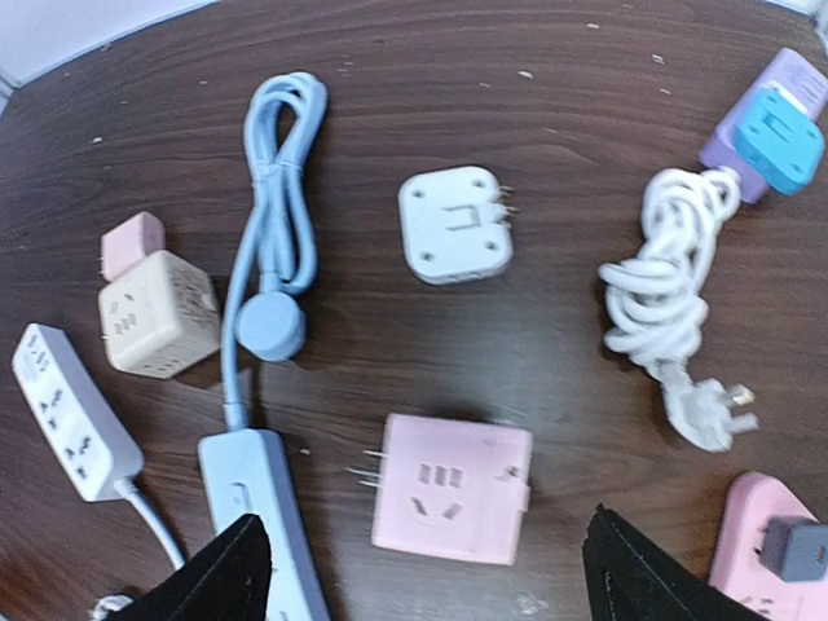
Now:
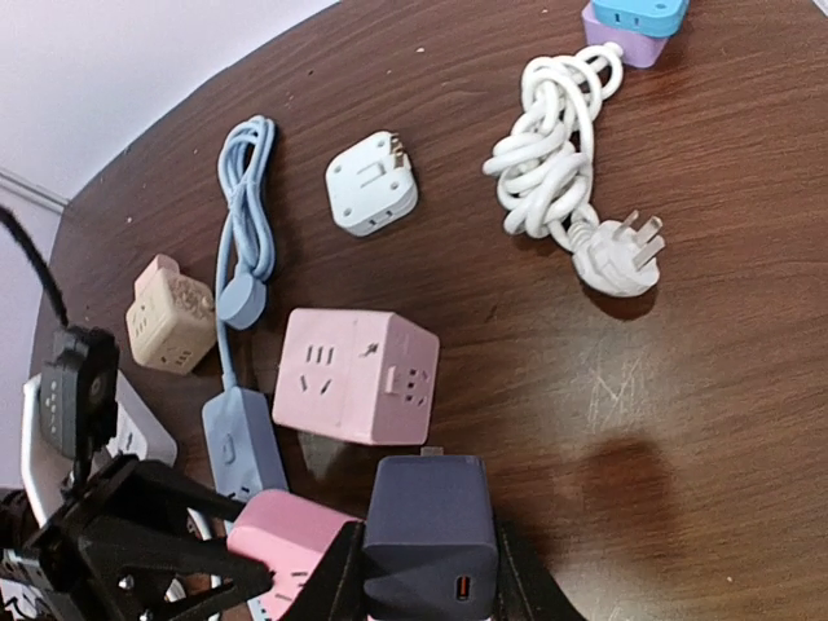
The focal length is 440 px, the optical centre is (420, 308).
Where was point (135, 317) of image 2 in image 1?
[115, 306]
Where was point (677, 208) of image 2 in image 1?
[740, 358]
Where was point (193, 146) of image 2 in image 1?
[200, 75]
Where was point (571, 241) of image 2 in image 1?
[662, 374]
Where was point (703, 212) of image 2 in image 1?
[758, 367]
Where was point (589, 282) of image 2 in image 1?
[675, 426]
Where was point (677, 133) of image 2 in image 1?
[756, 283]
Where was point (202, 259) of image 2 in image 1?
[198, 232]
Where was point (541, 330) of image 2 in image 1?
[607, 444]
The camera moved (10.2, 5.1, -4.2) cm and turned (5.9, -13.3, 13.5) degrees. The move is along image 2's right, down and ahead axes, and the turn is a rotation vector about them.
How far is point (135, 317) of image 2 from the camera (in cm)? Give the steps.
In image 1: (115, 306)
Lens distortion: too large to triangulate
Estimated depth ~ 29.4 cm
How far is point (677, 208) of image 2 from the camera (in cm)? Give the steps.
In image 1: (740, 358)
Lens distortion: too large to triangulate
Estimated depth ~ 20.4 cm
